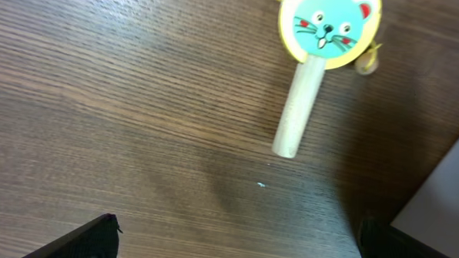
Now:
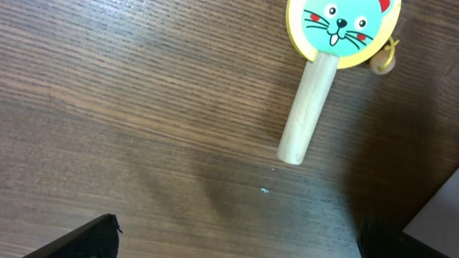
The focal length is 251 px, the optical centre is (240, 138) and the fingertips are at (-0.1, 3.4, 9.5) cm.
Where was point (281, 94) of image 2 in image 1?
[275, 93]
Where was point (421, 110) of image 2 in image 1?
[405, 108]
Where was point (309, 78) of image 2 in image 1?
[300, 78]
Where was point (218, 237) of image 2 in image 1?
[217, 230]
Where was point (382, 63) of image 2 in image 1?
[365, 64]
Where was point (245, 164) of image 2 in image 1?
[242, 159]
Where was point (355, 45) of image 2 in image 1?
[340, 48]
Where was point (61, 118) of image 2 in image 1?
[71, 116]
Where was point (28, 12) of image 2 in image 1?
[45, 19]
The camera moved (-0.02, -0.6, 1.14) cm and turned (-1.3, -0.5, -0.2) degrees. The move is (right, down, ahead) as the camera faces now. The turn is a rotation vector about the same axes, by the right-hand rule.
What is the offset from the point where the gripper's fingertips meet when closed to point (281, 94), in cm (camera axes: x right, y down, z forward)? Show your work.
Same point in image 1: (275, 93)
Lens distortion: small
Corrected for the turn = (275, 93) rotated by (1.3, 0.5, 0.2) degrees = (278, 87)
Parallax in y = 87 − 94 = -7 px, too small to triangulate
Estimated depth ≈ 13.8 cm
Right of the camera = (x − centre x) × depth ÷ focal length = (281 − 240) × 13.8 ÷ 251 = 2.3 cm
Down from the camera = (y − centre y) × depth ÷ focal length = (94 − 138) × 13.8 ÷ 251 = -2.4 cm
Offset = (right, down, depth) − fingertips = (2.3, -2.4, 13.8) − (-0.1, 3.4, 9.5) = (2.4, -5.8, 4.3) cm
Between the fingers? no
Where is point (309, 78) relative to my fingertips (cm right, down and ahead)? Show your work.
Same point in image 1: (300, 78)
Lens distortion: small
Corrected for the turn = (300, 78) rotated by (1.3, 0.5, 0.2) degrees = (303, 72)
Parallax in x = 303 − 309 = -6 px, too small to triangulate
Estimated depth ≈ 12.1 cm
Right of the camera = (x − centre x) × depth ÷ focal length = (309 − 240) × 12.1 ÷ 251 = 3.3 cm
Down from the camera = (y − centre y) × depth ÷ focal length = (78 − 138) × 12.1 ÷ 251 = -2.9 cm
Offset = (right, down, depth) − fingertips = (3.3, -2.9, 12.1) − (-0.1, 3.4, 9.5) = (3.4, -6.3, 2.6) cm
Between the fingers? no
